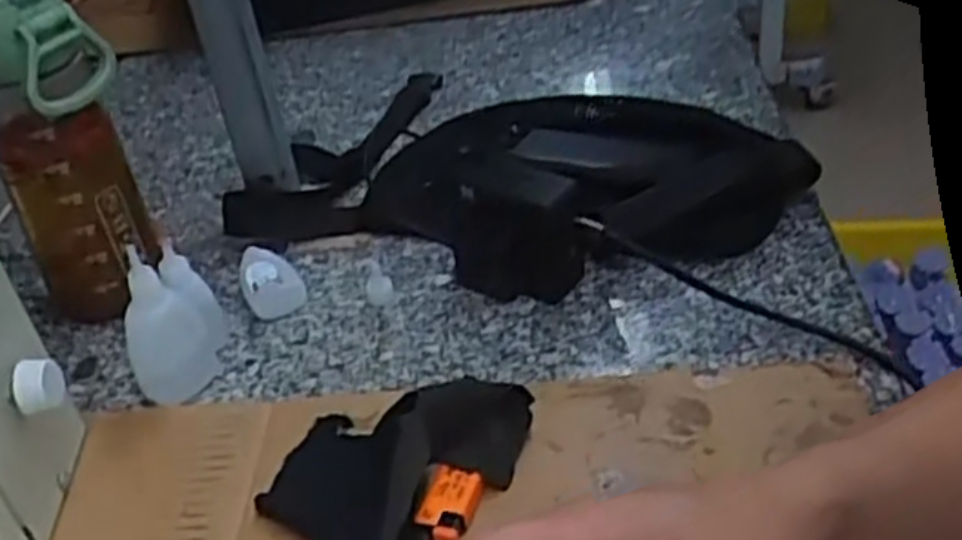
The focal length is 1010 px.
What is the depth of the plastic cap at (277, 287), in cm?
63.8
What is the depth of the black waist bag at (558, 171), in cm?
67.5
